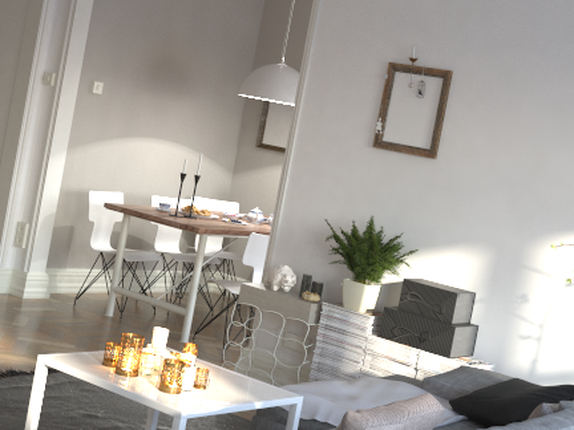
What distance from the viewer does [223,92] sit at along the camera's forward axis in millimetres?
9451

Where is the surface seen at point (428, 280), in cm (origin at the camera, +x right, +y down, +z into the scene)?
(74, 34, 613)

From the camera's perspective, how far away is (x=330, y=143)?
6566 mm

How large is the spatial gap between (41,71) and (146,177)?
4.42 feet

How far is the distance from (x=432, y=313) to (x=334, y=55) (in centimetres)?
162

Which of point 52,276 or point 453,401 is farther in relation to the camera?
point 52,276

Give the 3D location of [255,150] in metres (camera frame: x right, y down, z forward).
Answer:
(-0.25, -0.53, 9.61)

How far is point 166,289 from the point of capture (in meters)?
8.47

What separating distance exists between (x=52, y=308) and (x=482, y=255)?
3.16 metres

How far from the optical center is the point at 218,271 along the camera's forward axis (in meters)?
9.78

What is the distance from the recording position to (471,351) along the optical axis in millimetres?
5951

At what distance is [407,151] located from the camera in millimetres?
6239

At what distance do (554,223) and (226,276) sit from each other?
4.37 meters

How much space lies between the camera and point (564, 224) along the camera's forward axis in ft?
18.7

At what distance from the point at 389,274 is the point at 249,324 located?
178cm

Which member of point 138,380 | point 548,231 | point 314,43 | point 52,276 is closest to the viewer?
point 138,380

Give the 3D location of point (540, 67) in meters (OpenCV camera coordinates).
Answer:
(1.26, -0.74, 5.83)

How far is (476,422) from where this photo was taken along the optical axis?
4777 mm

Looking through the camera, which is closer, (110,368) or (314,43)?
(110,368)

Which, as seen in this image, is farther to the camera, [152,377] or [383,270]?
[383,270]

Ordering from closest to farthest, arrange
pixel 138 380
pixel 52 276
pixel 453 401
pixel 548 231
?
pixel 138 380
pixel 453 401
pixel 548 231
pixel 52 276

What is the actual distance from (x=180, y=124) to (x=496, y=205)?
12.3 ft

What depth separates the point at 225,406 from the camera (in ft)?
13.2
